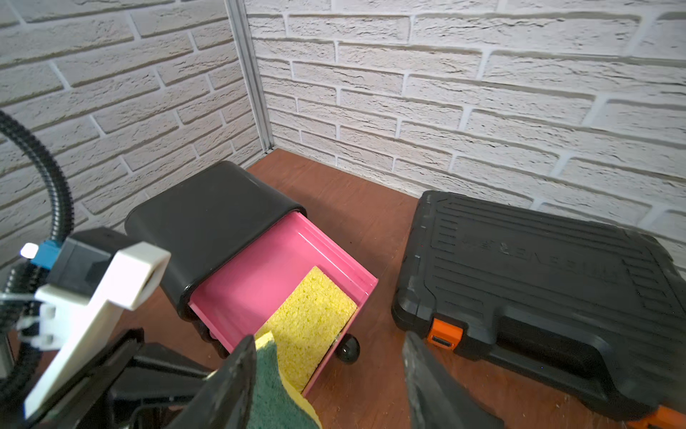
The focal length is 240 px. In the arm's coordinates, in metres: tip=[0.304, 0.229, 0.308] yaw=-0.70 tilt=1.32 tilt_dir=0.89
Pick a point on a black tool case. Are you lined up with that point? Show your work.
Black tool case: pixel (561, 295)
Going straight down, the gripper lands: below the image
Error right in the image ≈ 0.297 m
Error up in the image ≈ 0.141 m
Image right, in the arm's axes = (cos(yaw), sin(yaw)) = (cos(-0.70), sin(-0.70)) = (0.765, -0.644)
Image up, in the arm's axes = (-sin(yaw), cos(yaw)) = (0.644, 0.765)
Move = error right × image right + error up × image up = 0.297 × (0.765, -0.644) + 0.141 × (0.644, 0.765) = (0.318, -0.083) m
Target = tip + move = (0.304, 0.229) + (0.318, -0.083) = (0.622, 0.146) m
Distance to move = √(0.318² + (-0.083)²) = 0.329 m
Lined up (within 0.02 m)? 0.329 ≥ 0.02, so no
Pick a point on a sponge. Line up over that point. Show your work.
Sponge: pixel (306, 325)
Going straight down, the gripper lands: below the image
Error right in the image ≈ -0.046 m
Error up in the image ≈ 0.096 m
Image right, in the arm's axes = (cos(yaw), sin(yaw)) = (cos(-0.70), sin(-0.70)) = (0.765, -0.644)
Image up, in the arm's axes = (-sin(yaw), cos(yaw)) = (0.644, 0.765)
Move = error right × image right + error up × image up = -0.046 × (0.765, -0.644) + 0.096 × (0.644, 0.765) = (0.027, 0.103) m
Target = tip + move = (0.304, 0.229) + (0.027, 0.103) = (0.331, 0.332) m
Distance to move = √(0.027² + 0.103²) = 0.106 m
Already lined up (within 0.02 m)? 0.106 ≥ 0.02, so no
